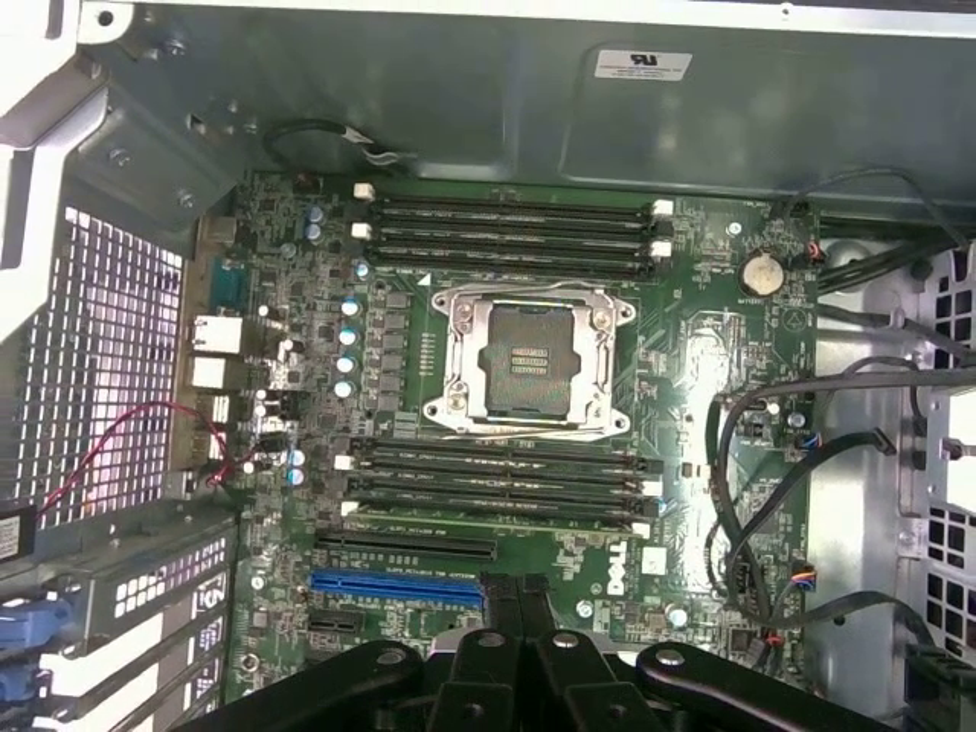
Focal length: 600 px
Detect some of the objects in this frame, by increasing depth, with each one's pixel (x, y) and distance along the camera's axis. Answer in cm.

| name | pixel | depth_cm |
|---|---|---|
| black cable | [799, 471] | 28.5 |
| black cable | [377, 154] | 29.2 |
| black cable | [920, 423] | 29.5 |
| blue PCIe slot | [363, 584] | 29.9 |
| black RAM slot | [470, 549] | 30.1 |
| black RAM slot | [328, 621] | 30.1 |
| black RAM slot | [499, 471] | 30.2 |
| black RAM slot | [378, 493] | 30.3 |
| green computer motherboard | [487, 377] | 30.3 |
| silver CPU socket | [528, 360] | 30.4 |
| black RAM slot | [589, 231] | 30.6 |
| black RAM slot | [421, 206] | 31.0 |
| black RAM slot | [426, 261] | 31.0 |
| black cable | [856, 273] | 31.4 |
| black cable | [868, 321] | 31.6 |

